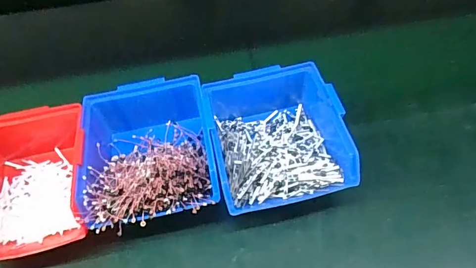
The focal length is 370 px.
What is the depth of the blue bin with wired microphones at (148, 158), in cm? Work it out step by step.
Opposite edges: (75, 188), (215, 161)
True size ≈ 14.1 cm
Apparent size = sqrt((215 - 75)^2 + (188 - 161)^2) = 143 px
Distance = focal length * true size / apparent size = 370 * 14.1 / 143 = 36.5 cm
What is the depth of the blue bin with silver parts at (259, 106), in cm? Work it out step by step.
Opposite edges: (212, 143), (345, 112)
True size ≈ 13.7 cm
Apparent size = sqrt((345 - 212)^2 + (143 - 112)^2) = 137 px
Distance = focal length * true size / apparent size = 370 * 13.7 / 137 = 37.0 cm
